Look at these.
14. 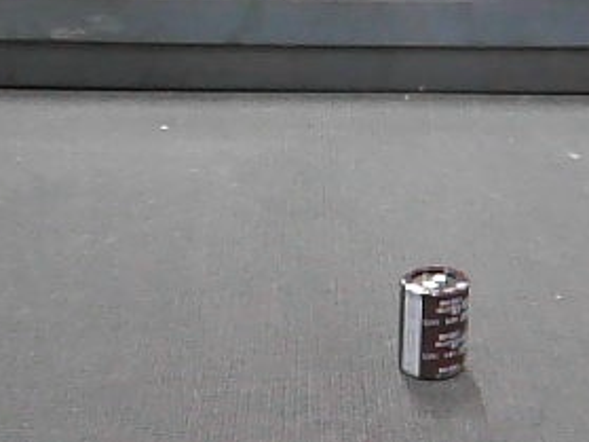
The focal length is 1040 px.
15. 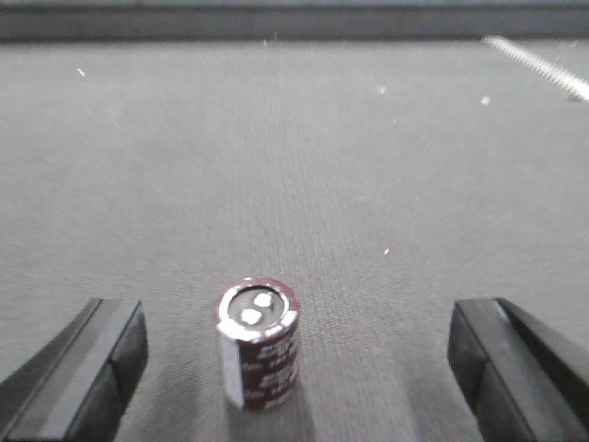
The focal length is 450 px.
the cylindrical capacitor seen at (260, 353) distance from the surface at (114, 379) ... 6.7 cm
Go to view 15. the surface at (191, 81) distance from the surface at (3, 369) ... 31.7 cm
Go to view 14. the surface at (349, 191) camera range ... 67.8 cm
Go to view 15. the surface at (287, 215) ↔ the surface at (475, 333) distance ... 18.5 cm
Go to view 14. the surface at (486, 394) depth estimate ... 44.4 cm
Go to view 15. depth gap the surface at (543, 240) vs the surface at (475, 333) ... 17.8 cm
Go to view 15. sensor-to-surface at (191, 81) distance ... 43.8 cm
